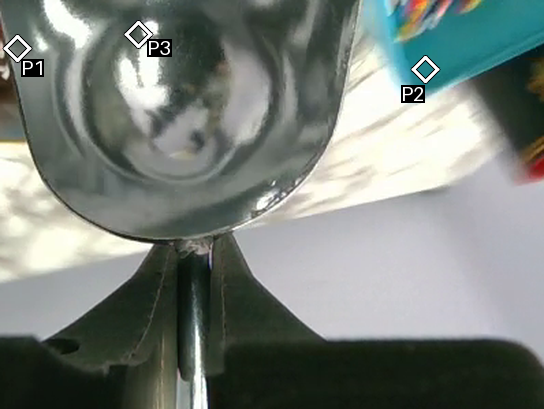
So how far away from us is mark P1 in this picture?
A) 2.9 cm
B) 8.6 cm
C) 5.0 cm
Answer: B
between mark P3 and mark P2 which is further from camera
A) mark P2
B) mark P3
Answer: A
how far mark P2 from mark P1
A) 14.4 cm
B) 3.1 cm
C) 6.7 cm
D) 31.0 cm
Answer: D
